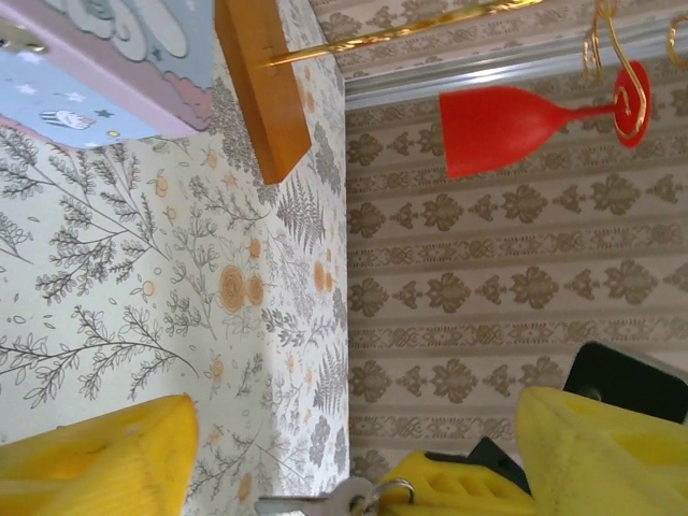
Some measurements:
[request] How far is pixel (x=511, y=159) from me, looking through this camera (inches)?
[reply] 15.5
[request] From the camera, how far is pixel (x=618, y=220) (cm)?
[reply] 65.0
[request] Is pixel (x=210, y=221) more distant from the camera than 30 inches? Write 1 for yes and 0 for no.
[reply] 0
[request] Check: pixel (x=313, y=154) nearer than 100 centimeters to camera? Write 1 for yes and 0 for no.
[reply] 1
